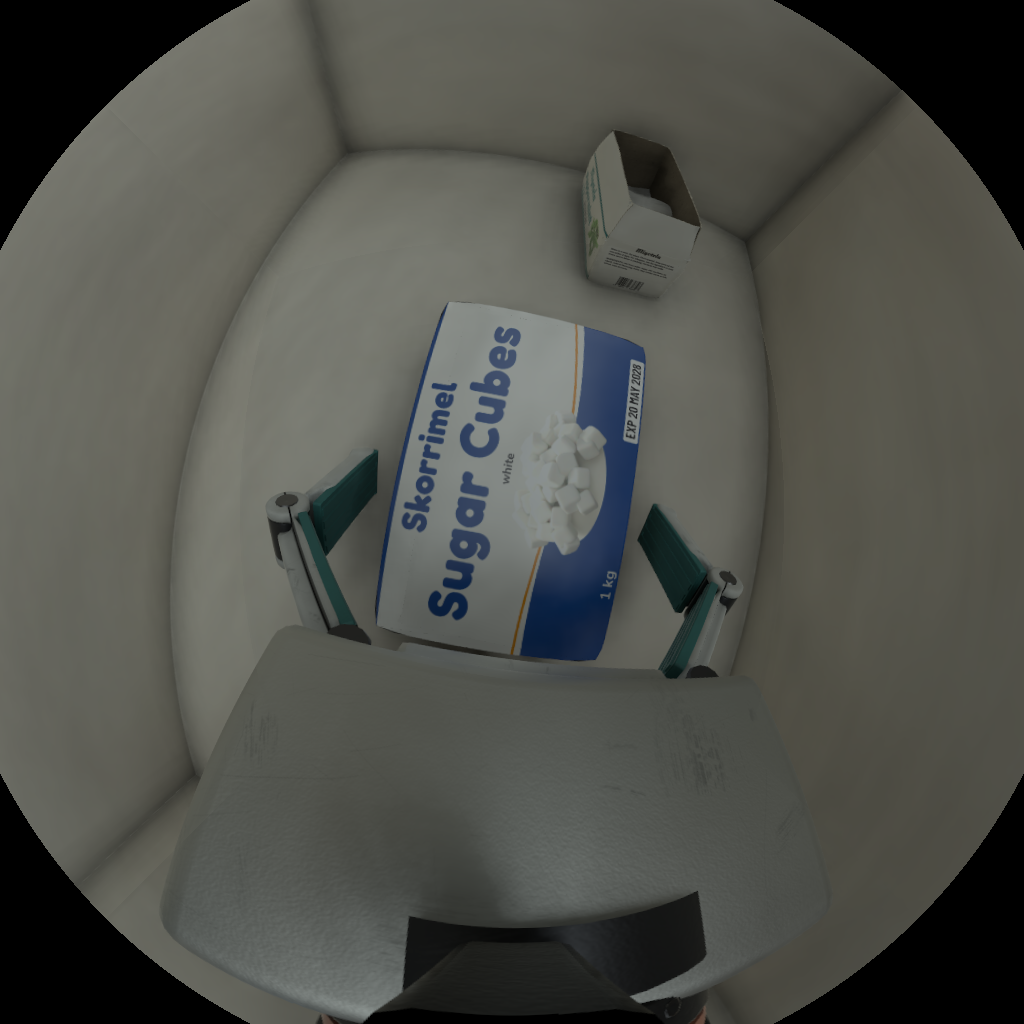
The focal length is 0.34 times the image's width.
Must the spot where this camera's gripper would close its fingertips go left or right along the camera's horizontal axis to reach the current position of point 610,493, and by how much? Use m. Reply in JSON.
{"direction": "right", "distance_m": 0.044}

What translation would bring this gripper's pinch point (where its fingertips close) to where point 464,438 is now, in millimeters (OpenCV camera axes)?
(-23, -25, -20)

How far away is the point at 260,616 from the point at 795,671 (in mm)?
362

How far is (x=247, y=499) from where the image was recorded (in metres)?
0.189

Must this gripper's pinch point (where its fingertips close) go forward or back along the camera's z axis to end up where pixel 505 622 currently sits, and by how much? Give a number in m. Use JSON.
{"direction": "back", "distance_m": 0.021}

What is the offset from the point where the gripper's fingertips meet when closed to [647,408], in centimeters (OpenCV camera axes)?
(9.1, -6.3, 4.6)

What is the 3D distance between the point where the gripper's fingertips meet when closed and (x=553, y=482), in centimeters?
2.5

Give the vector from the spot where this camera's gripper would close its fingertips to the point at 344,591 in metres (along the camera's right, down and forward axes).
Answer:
(-0.106, 0.057, 0.022)

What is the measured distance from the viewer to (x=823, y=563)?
158 millimetres

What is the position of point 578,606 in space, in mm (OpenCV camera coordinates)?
(31, 44, 154)

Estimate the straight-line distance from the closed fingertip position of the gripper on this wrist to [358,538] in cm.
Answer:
10.2

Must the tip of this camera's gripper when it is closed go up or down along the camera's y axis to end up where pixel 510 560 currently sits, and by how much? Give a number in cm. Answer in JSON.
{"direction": "down", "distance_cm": 2.9}

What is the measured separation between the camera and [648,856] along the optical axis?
26 millimetres

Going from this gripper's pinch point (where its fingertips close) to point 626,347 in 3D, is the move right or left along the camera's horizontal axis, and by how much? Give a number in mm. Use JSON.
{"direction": "right", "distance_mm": 58}

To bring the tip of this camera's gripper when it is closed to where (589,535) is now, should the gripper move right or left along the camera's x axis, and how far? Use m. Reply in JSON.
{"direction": "right", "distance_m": 0.033}

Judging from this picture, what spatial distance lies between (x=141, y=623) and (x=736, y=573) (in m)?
0.455

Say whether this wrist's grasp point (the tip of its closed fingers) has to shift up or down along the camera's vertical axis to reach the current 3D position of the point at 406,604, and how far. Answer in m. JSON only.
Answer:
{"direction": "down", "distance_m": 0.049}

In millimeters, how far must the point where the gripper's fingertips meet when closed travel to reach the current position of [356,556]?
106

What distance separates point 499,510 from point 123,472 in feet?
0.818

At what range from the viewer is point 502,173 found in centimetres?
21.7
